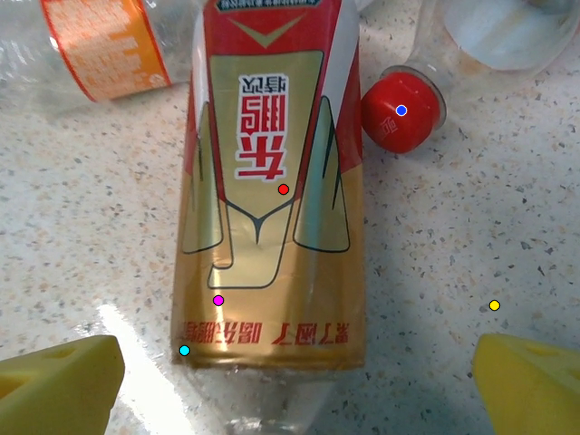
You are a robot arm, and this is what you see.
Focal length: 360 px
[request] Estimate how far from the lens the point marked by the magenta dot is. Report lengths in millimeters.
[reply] 97 millimetres.
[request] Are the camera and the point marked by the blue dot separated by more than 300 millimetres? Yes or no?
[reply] No.
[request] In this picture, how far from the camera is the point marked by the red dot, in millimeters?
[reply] 104 millimetres.
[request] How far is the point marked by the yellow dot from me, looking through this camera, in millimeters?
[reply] 149 millimetres.
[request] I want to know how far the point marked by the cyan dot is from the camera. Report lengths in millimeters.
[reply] 100 millimetres.
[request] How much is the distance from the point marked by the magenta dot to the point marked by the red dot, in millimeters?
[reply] 36 millimetres.
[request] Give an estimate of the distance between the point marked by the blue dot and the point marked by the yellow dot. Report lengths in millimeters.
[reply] 90 millimetres.
